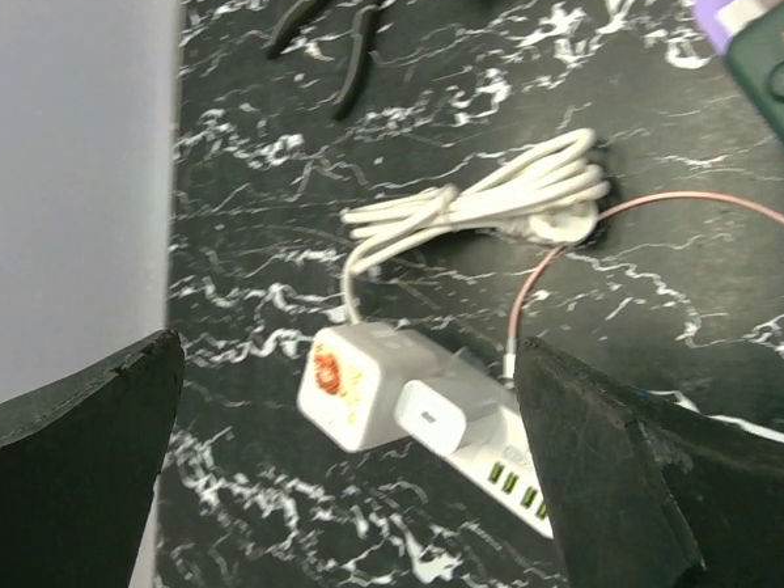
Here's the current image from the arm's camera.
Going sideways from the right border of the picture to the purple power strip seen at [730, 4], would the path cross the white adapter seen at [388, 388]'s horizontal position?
no
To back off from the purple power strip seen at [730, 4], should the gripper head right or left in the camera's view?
left
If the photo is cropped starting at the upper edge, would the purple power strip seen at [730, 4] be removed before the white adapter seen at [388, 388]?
yes
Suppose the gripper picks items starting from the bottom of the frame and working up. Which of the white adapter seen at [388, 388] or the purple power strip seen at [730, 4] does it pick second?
the purple power strip
